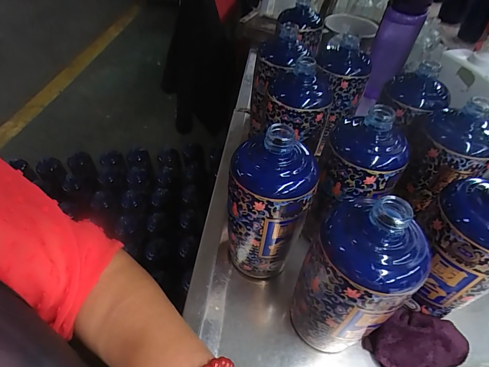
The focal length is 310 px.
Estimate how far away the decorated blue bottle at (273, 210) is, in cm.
31.7
